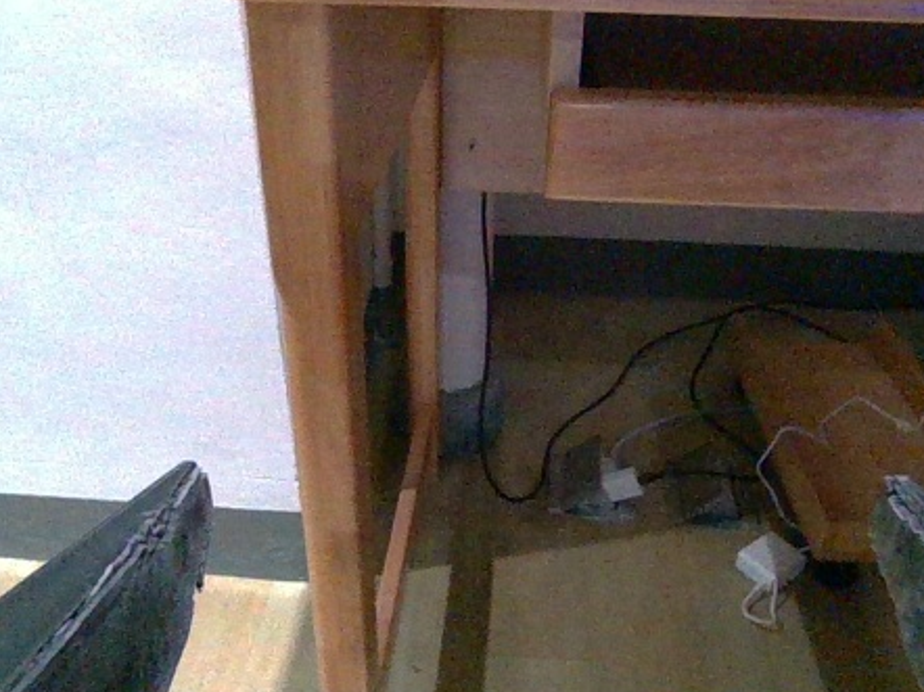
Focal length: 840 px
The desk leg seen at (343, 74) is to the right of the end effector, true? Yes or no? no
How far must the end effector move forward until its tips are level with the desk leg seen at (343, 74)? 12.4 in
